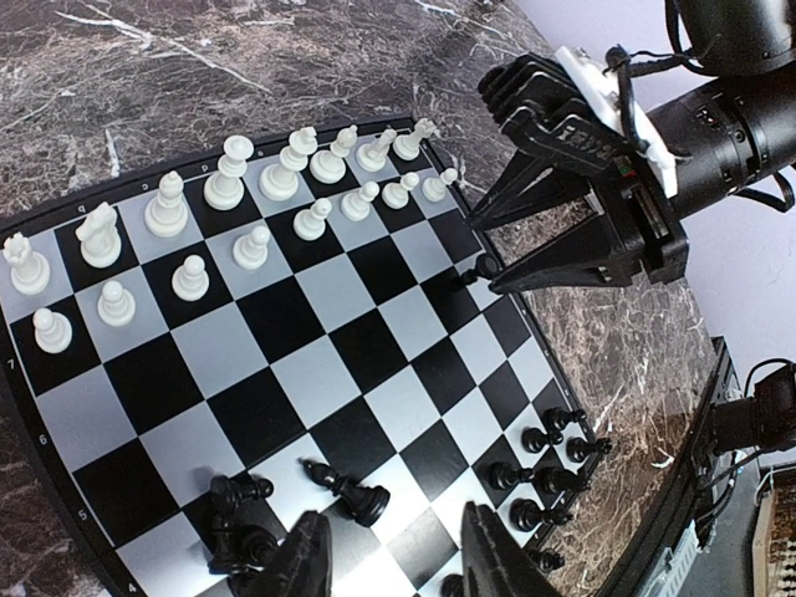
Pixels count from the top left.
* **the black pawn seen at column 578, row 448 camera distance:** 24.5 cm
* **the corner square seen at column 126, row 491 camera distance:** 12.8 cm
* **the board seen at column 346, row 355 camera distance:** 19.5 cm
* **hand lateral shift for the black pawn seen at column 578, row 448:** right by 12.0 cm
